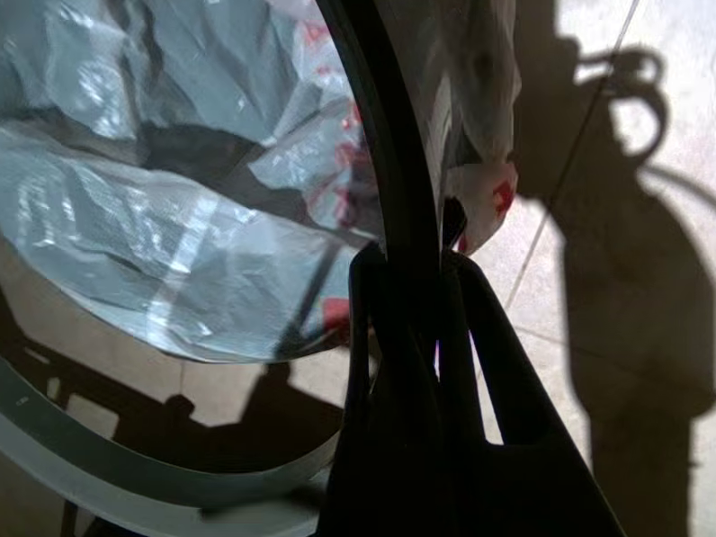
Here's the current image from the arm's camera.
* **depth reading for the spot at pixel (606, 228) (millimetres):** 482
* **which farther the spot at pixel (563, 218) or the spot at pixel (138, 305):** spot at pixel (563, 218)
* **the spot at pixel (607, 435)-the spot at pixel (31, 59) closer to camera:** spot at pixel (31, 59)
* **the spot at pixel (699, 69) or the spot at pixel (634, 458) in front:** spot at pixel (699, 69)
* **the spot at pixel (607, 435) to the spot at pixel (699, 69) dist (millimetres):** 335
